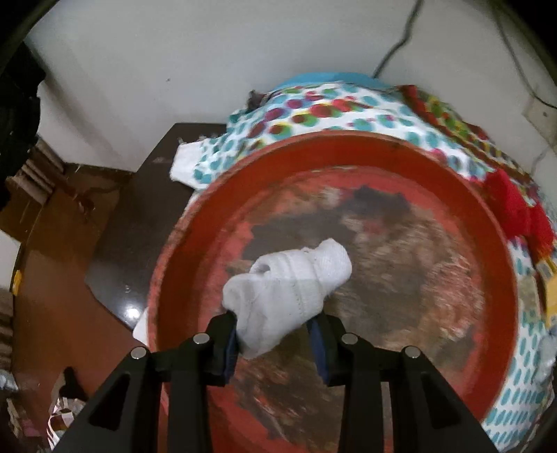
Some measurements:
depth of pixel (153,147)
[millimeters] No need to be exact. Tell me briefly.
Approximately 660 mm.
Which is nearer to us in this shot, pixel (277,331) or pixel (315,160)? Tell me briefly.
Pixel (277,331), by the look of it.
pixel (100,292) or pixel (273,287) nearer to camera
Tell me briefly.
Pixel (273,287), by the look of it.
So how far away from us is pixel (319,101) in this picture in millimeters? No need to be exact. Tell me briefly.
About 214 mm.
Tell me if pixel (139,119) is nearer to the camera than 300 mm. (yes/no)
no
What is the distance between pixel (139,119) and pixel (319,101), measured point to point in millimeters? No need to be exact. Tell me briefly.
638 mm
Any idea how far pixel (153,147) is from pixel (100,292) in millimeters? No need to be exact. Tell me briefly.
I get 578 mm.
